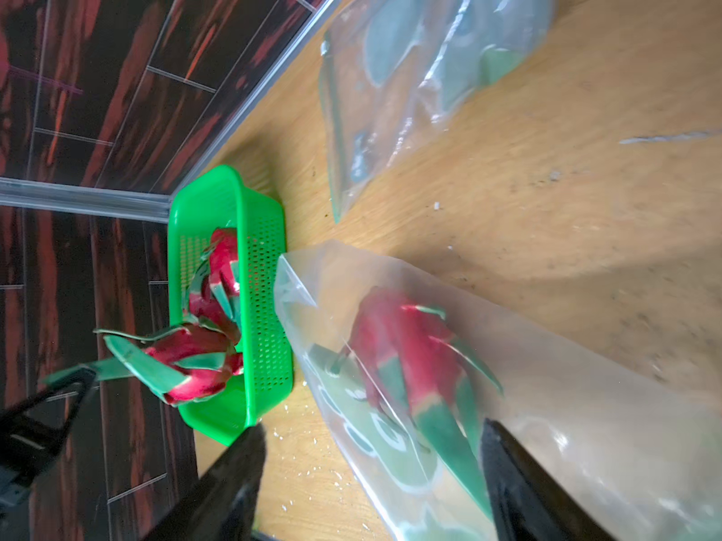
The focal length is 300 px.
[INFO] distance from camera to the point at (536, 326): 26.4 cm
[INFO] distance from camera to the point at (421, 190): 33.7 cm
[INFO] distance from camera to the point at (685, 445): 20.6 cm
